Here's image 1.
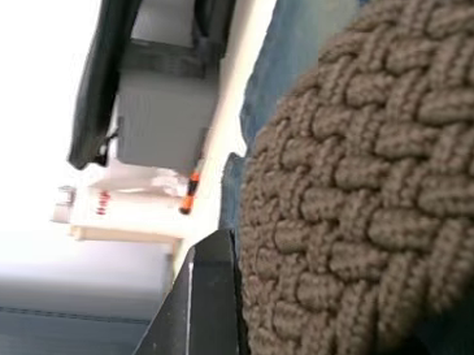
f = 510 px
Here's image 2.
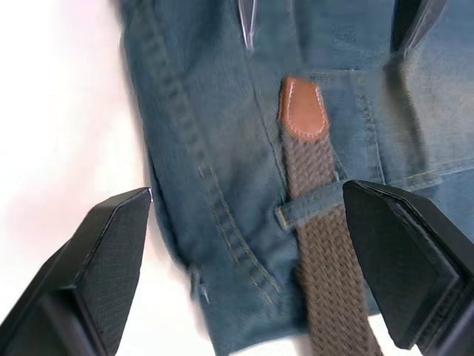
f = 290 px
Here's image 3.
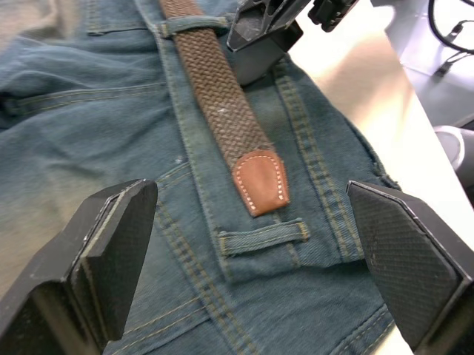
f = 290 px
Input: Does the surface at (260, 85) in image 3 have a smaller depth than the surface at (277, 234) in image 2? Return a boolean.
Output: False
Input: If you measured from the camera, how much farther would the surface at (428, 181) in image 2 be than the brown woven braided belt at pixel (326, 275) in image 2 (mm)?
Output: 42 millimetres.
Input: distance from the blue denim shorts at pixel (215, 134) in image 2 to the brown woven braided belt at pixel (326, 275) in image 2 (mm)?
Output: 105 millimetres.
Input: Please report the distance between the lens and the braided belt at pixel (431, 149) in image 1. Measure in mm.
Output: 55 millimetres.
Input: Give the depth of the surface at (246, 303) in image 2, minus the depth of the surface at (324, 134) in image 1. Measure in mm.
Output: 98 millimetres.
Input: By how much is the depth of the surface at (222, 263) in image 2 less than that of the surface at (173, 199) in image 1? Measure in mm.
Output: 639 millimetres.
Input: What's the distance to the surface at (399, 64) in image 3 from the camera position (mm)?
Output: 252 millimetres.
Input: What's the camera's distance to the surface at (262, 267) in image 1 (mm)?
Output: 64 millimetres.
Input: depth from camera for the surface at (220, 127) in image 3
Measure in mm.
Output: 186 millimetres.
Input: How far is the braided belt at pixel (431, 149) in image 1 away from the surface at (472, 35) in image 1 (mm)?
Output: 14 millimetres.
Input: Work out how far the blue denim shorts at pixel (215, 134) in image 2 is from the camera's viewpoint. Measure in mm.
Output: 174 millimetres.
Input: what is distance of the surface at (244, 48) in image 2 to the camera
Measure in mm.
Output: 185 millimetres.
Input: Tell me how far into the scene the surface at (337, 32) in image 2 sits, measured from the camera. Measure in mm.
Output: 203 millimetres.
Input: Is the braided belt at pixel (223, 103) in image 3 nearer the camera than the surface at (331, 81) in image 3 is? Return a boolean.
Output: True
